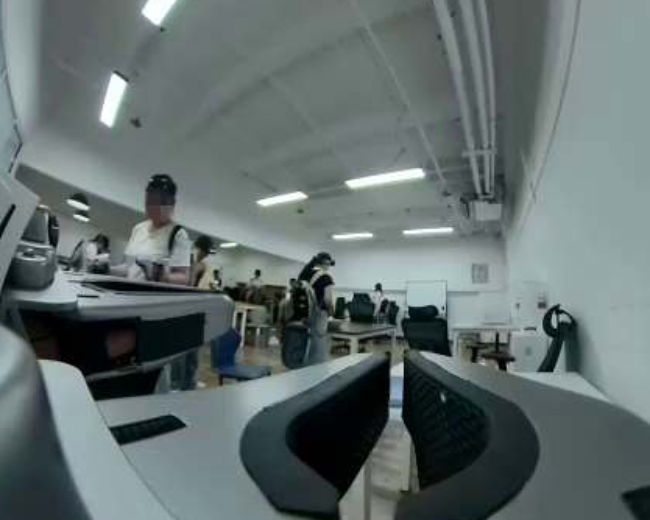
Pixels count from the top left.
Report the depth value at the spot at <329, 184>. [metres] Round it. About 5.1 metres
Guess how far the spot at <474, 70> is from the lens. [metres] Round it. About 1.2 metres
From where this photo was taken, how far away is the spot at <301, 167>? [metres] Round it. About 4.6 metres
